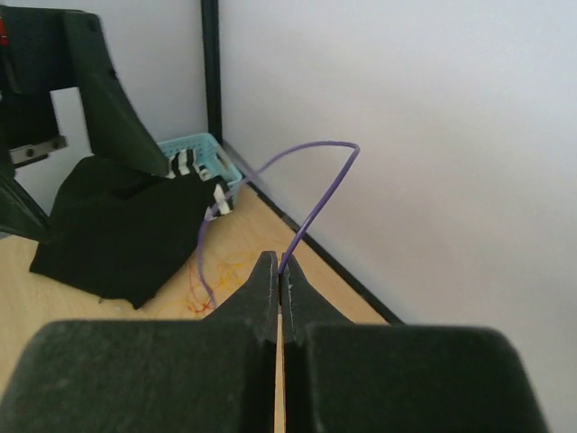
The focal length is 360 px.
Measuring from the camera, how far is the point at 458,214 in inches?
19.61

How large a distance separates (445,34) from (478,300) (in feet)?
1.259

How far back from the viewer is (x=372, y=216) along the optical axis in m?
0.640

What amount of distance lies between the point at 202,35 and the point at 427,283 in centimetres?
70.3

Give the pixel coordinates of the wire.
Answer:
(333, 188)

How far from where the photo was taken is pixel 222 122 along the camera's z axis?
0.948 m

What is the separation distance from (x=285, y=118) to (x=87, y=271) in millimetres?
485

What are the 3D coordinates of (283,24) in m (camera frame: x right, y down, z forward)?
(0.011, -0.337, 0.626)

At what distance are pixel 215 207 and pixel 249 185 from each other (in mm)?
180

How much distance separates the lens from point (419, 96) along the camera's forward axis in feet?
1.568

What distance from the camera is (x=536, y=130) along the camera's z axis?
1.251 ft

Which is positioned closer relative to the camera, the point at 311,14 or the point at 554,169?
the point at 554,169

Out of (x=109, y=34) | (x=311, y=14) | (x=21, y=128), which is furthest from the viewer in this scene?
(x=109, y=34)

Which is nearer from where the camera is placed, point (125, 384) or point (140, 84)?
point (125, 384)

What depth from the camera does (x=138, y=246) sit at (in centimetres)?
67.2

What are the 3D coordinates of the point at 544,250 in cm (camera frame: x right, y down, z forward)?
(33.4, 4.7, 42.1)

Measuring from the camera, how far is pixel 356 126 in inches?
23.14

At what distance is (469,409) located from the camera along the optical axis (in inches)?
1.08
